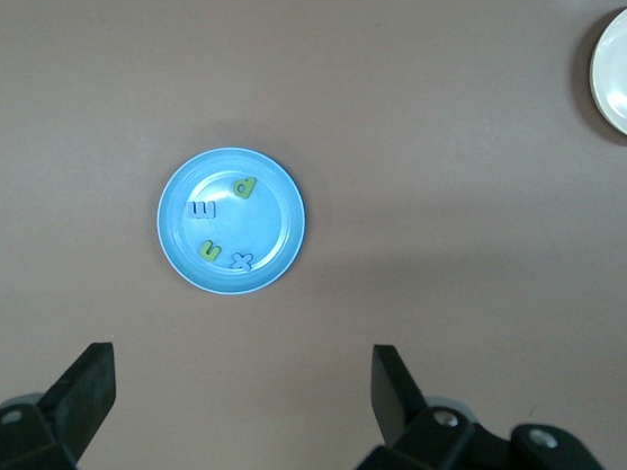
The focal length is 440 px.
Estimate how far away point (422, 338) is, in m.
0.631
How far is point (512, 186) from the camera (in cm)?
62.5
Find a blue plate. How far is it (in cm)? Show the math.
Pixel: (275, 225)
Opposite edges: (157, 221), (305, 221)
Size in the image = 305 − 157 = 148 px
Actual size ≈ 20.2 cm
Distance = focal length × actual size ÷ size in the image = 440 × 20.2 ÷ 148 = 60.1 cm
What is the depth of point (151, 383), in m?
0.625
